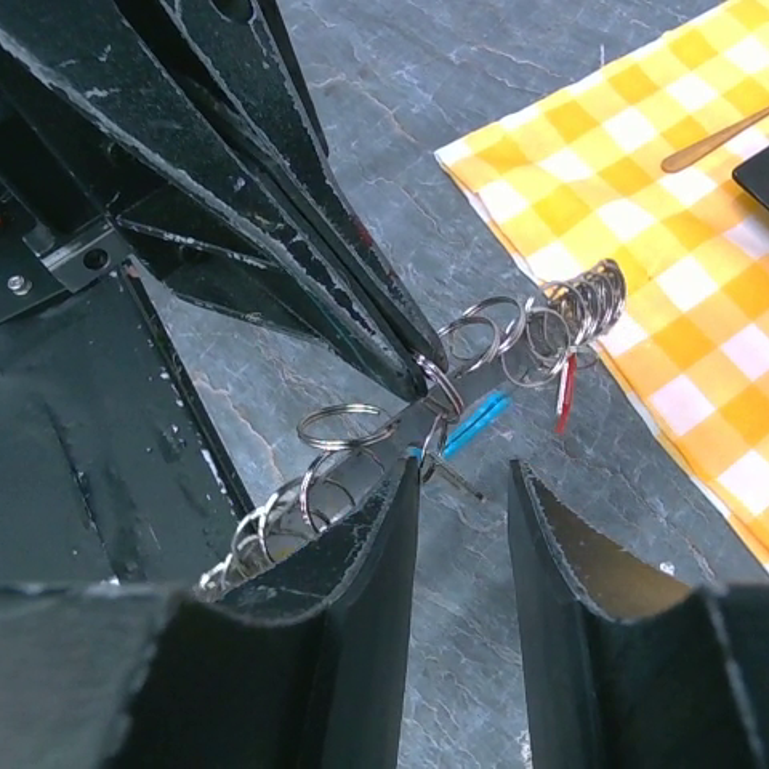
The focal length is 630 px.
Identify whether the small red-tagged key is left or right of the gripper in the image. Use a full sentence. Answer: To center on the small red-tagged key, the arm must translate right.
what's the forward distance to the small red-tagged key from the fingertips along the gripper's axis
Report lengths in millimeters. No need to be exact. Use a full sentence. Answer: The along-axis distance from the fingertips to the small red-tagged key works out to 113 mm.
